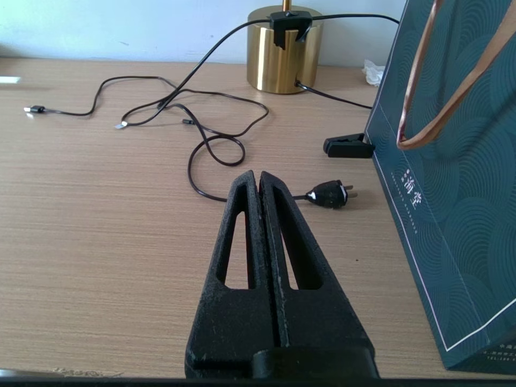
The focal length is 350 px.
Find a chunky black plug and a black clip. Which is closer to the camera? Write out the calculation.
Chunky black plug: at (330, 195), depth ≈ 38.9 cm
Black clip: at (347, 145), depth ≈ 45.9 cm
Comparison: 38.9 < 45.9
Closer: chunky black plug
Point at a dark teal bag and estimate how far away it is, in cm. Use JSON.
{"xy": [478, 186], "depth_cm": 25.4}
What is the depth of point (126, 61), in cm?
67.6
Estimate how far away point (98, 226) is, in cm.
38.2
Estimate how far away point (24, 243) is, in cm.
36.6
